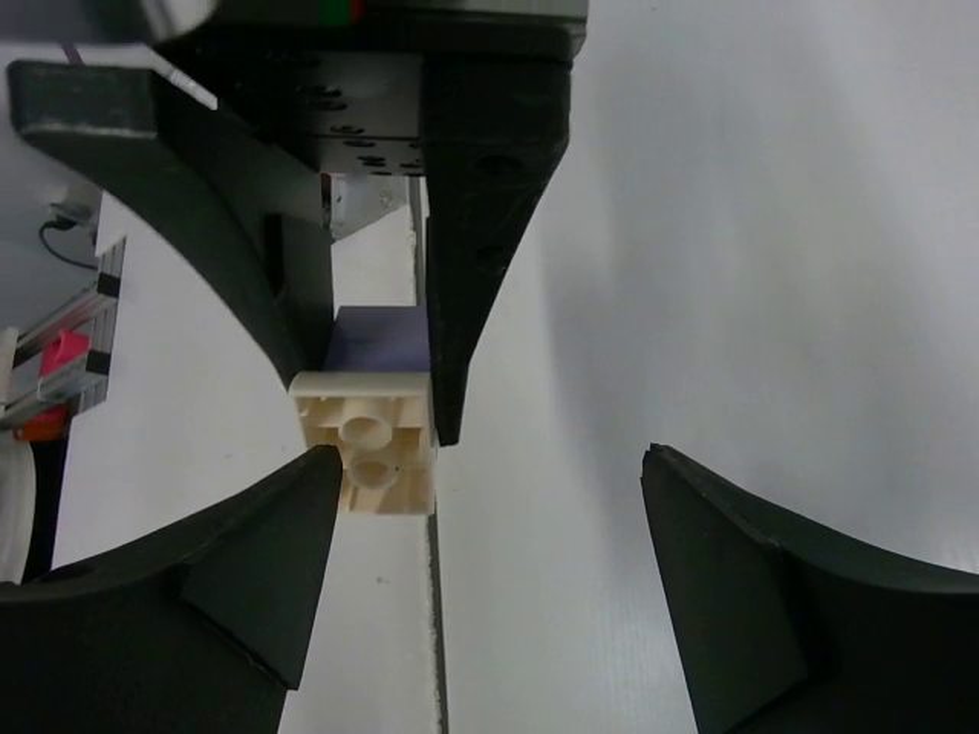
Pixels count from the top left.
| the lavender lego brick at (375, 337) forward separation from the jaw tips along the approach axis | 0.045 metres |
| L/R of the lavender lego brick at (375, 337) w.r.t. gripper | left |
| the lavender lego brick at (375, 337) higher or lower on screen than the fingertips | higher |
